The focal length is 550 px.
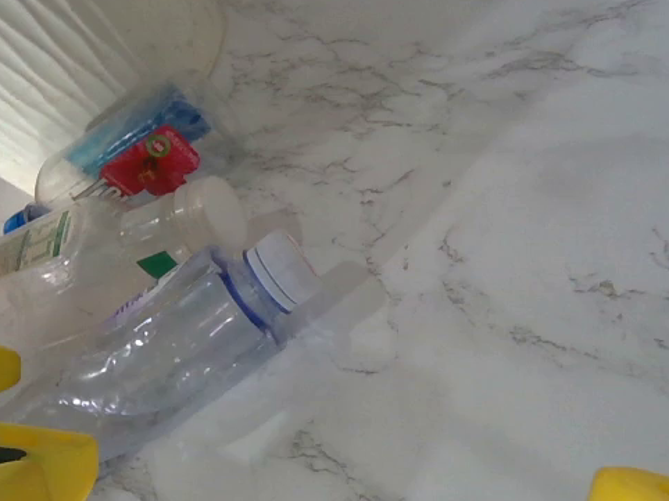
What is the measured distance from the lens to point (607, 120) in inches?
9.17

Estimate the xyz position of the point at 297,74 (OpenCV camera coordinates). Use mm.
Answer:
(-23, -111, 351)

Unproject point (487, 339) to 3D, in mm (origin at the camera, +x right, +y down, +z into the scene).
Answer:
(58, 34, 207)

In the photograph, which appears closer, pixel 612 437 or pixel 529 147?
pixel 612 437

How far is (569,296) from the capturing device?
7.93 inches

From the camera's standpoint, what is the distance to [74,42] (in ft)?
1.041

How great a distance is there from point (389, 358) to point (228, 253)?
0.295 feet

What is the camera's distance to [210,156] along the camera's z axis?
0.347 m

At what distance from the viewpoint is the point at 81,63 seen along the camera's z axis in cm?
32.6

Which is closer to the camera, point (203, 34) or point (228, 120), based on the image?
point (228, 120)

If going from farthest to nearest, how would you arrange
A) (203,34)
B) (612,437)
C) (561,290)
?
(203,34) > (561,290) > (612,437)

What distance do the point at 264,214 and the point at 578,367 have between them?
0.175 meters

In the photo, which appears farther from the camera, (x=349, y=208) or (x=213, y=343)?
(x=349, y=208)

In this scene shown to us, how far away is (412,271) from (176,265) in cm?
11.2

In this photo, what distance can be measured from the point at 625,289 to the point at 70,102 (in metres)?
0.318

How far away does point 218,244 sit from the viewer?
0.253 metres

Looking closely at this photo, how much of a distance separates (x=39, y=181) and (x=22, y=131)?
48 millimetres

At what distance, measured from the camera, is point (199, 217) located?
251 mm

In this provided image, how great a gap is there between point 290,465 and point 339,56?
24.1cm

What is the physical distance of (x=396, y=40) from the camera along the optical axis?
0.323 meters

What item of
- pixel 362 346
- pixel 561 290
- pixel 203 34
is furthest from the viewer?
pixel 203 34

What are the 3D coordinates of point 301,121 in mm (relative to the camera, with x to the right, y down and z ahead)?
(-19, -75, 325)

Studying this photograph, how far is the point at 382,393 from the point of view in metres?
0.214
